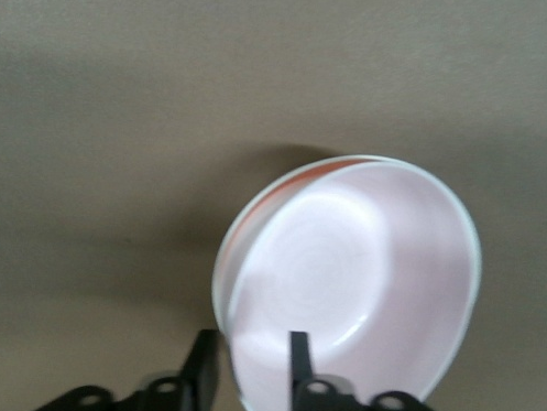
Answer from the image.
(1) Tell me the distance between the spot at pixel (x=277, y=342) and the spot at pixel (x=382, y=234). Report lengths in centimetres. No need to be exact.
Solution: about 7 centimeters
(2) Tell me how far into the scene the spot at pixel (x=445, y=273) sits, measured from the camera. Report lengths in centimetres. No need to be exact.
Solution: about 18 centimeters
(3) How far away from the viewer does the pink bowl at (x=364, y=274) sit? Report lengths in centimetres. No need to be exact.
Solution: about 20 centimeters
